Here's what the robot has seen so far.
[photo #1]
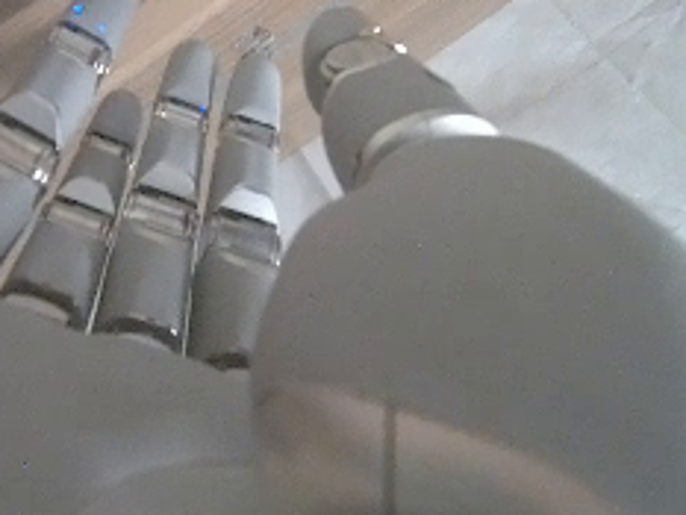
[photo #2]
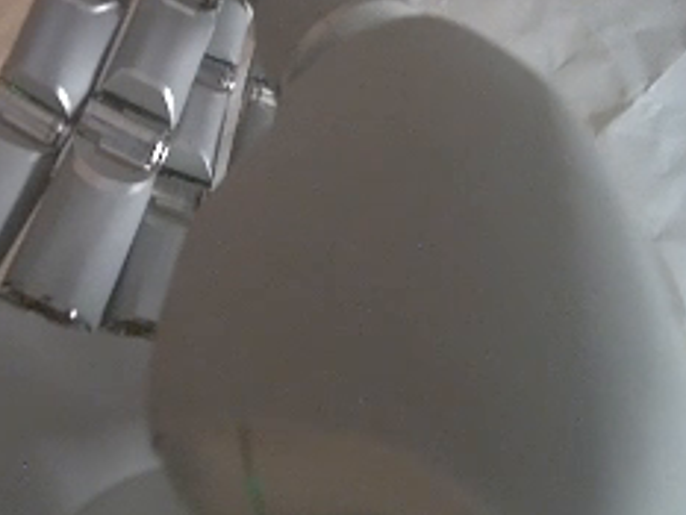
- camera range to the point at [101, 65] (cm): 10.3
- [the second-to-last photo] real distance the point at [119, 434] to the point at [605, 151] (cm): 53.7
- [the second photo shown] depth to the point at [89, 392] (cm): 6.1
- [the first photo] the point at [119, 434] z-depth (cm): 5.9
